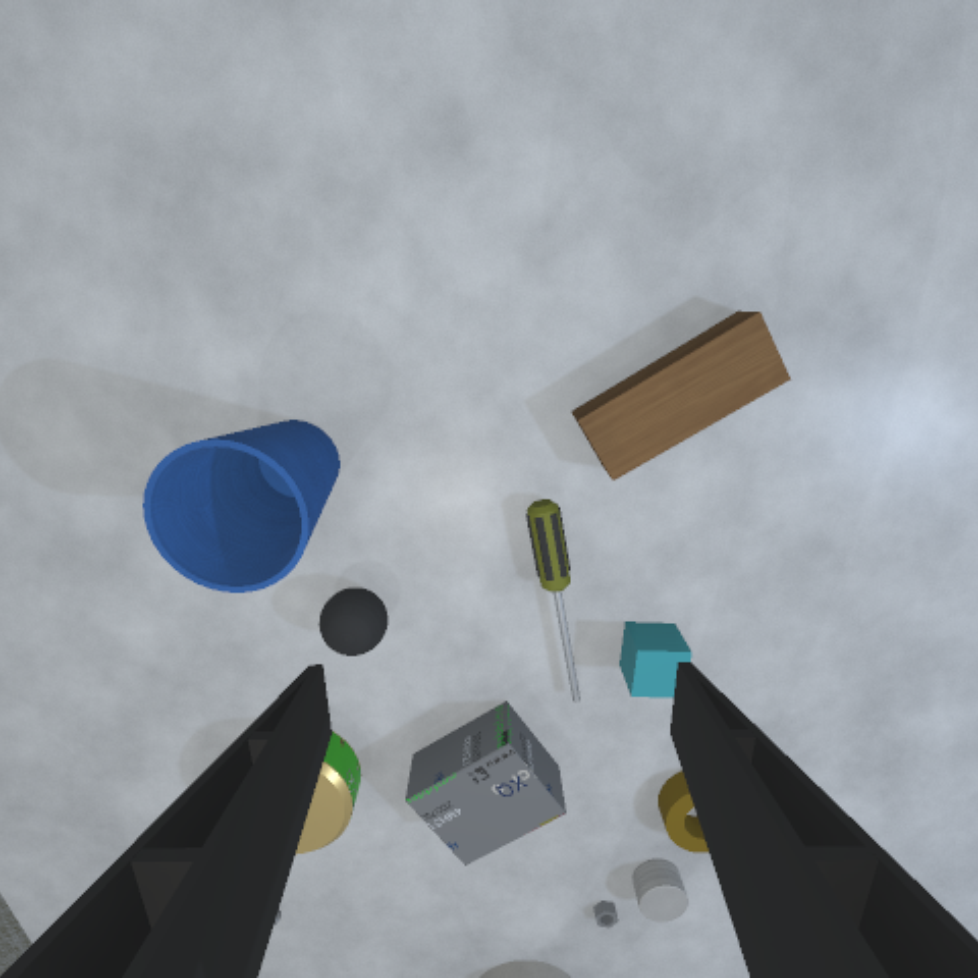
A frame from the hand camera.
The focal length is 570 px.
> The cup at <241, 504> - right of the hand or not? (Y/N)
N
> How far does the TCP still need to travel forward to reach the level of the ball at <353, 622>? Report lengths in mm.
185 mm
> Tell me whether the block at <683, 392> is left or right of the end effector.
Right
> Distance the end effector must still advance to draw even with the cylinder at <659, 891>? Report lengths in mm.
196 mm
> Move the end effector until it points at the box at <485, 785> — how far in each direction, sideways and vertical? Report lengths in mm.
6 mm left / 214 mm down
